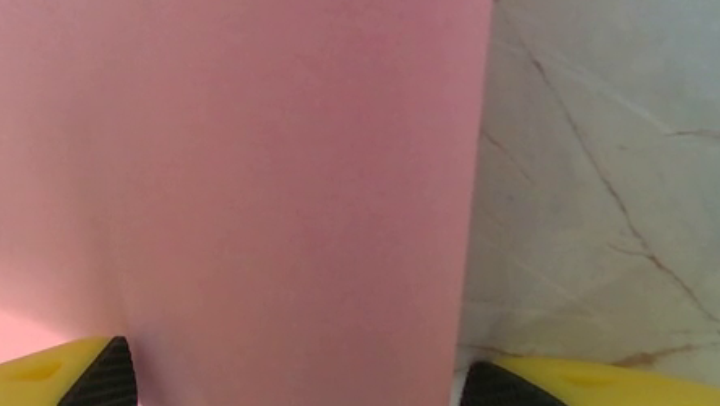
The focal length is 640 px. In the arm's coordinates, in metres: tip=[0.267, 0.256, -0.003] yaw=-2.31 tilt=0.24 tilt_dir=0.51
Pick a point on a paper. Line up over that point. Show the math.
Paper: pixel (198, 60)
Spot straight below the gripper: (313, 367)
Gap right in the image ≈ -0.011 m
Gap up in the image ≈ 0.047 m
Image right, in the arm's axes = (cos(yaw), sin(yaw)) = (cos(-2.31), sin(-2.31)) = (-0.674, -0.739)
Image up, in the arm's axes = (-sin(yaw), cos(yaw)) = (0.739, -0.674)
Move = gap right · image right + gap up · image up = -0.011 · (-0.674, -0.739) + 0.047 · (0.739, -0.674) = (0.042, -0.024) m
New position = tip + move = (0.267, 0.256) + (0.042, -0.024) = (0.309, 0.232) m
Distance to move = √(0.042² + (-0.024)²) = 0.048 m
Already lined up (within 0.02 m)? 0.048 ≥ 0.02, so no
